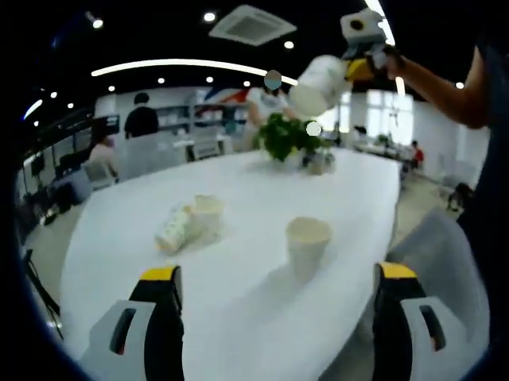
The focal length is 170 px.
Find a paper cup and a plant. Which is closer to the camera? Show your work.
Paper cup: at (308, 234), depth: about 27.0 cm
Plant: at (283, 135), depth: about 73.6 cm
Comparison: 27.0 < 73.6
Answer: paper cup
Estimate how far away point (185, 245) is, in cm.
33.4
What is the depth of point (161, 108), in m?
3.650
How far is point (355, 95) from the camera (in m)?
4.396
